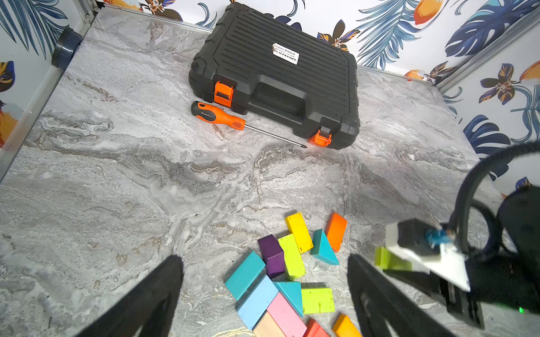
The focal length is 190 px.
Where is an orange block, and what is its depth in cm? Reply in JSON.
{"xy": [336, 226], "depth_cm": 35.7}
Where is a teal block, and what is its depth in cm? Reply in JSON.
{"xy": [248, 270], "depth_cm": 28.9}
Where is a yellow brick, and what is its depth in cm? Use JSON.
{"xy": [297, 227], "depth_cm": 33.9}
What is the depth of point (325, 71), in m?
0.45
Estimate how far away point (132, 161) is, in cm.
32.7
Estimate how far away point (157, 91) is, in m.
0.40
